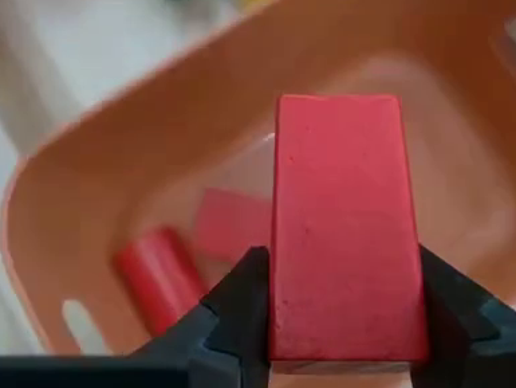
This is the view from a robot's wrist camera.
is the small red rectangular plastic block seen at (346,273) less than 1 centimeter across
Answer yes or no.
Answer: No
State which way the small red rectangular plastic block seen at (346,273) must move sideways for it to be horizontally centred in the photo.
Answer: left
